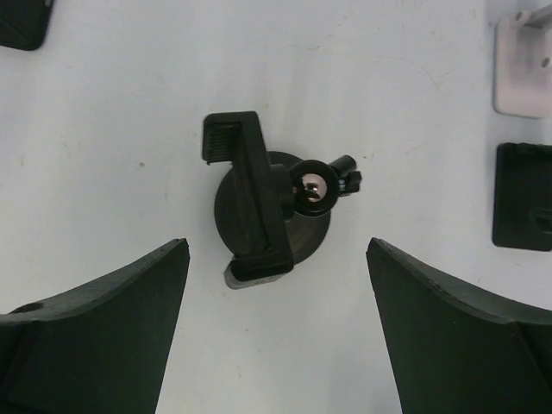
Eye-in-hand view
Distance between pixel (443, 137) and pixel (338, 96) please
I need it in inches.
Approximately 4.9 inches

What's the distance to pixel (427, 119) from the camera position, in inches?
Approximately 14.3 inches

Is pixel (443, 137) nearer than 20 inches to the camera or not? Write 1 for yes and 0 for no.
1

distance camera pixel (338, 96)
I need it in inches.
Approximately 13.8 inches

